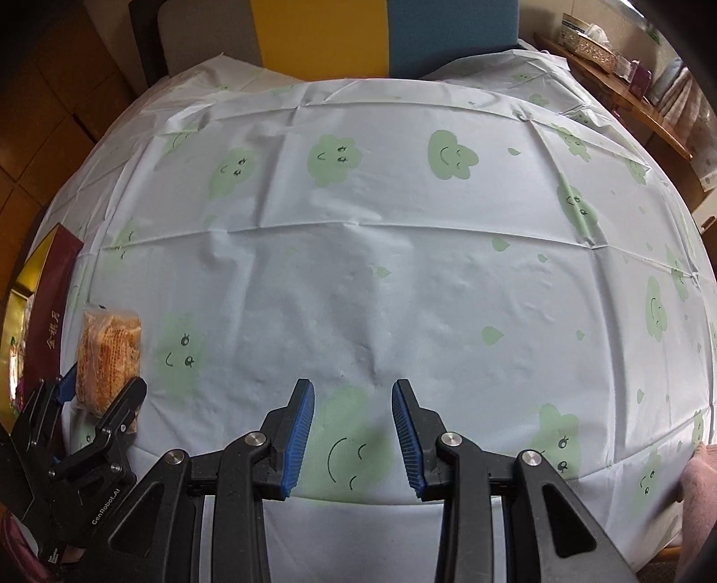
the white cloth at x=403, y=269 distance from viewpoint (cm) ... 16.3
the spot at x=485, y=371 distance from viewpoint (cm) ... 13.9
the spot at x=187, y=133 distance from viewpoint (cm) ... 24.2
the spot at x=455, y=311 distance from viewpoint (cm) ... 15.2
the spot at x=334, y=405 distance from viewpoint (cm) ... 14.0
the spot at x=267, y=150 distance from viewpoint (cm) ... 21.2
